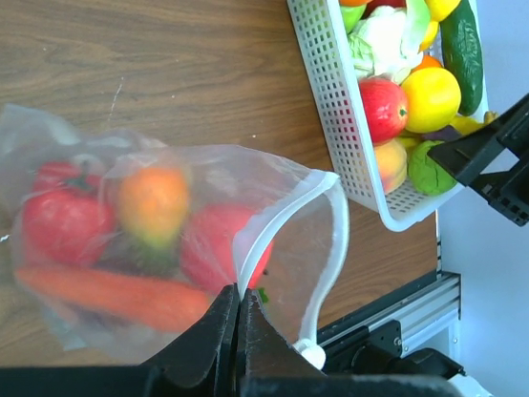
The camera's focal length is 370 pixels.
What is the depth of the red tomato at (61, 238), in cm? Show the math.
Actual span ≈ 5.2 cm
Edge pixels: (54, 262), (75, 195)
Span in the image = sqrt((75 - 54)^2 + (262 - 195)^2) = 70 px
Distance = focal length * actual span / span in the image = 370 * 5.2 / 70 = 27.5 cm
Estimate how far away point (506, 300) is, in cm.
67.1
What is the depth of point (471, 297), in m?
0.726
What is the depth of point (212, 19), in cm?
39.8
